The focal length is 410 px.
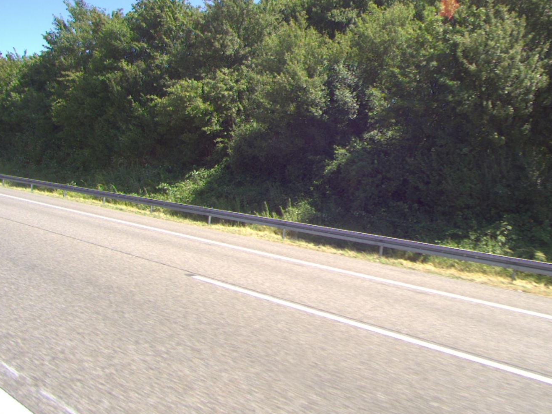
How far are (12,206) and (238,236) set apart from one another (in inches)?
338

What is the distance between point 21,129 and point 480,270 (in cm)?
4218

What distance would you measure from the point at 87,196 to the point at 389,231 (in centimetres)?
1961

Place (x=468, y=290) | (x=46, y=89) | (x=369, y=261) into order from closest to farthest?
(x=468, y=290) < (x=369, y=261) < (x=46, y=89)

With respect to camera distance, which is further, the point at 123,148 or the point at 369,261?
the point at 123,148

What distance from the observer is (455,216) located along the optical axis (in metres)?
15.9

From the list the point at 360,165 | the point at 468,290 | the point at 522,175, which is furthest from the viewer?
the point at 360,165

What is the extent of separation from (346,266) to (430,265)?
4.21 metres

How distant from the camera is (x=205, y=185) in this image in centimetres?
2452

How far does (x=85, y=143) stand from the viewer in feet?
108

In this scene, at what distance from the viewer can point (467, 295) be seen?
336 inches

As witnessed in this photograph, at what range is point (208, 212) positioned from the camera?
18126mm

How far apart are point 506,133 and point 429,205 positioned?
4.05 metres

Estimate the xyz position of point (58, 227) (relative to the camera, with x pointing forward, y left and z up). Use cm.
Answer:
(1198, 579, -55)

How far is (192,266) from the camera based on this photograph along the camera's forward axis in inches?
331

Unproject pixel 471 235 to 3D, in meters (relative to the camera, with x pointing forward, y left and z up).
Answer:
(14.35, -7.12, -1.00)

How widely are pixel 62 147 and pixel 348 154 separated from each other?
2701 centimetres

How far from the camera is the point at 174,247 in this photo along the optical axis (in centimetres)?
1074

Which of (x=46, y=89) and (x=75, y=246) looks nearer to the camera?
(x=75, y=246)

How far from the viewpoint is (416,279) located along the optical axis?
10040mm

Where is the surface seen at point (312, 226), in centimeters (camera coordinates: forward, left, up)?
(1732, -155, -79)

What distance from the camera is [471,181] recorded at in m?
15.5

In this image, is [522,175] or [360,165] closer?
[522,175]
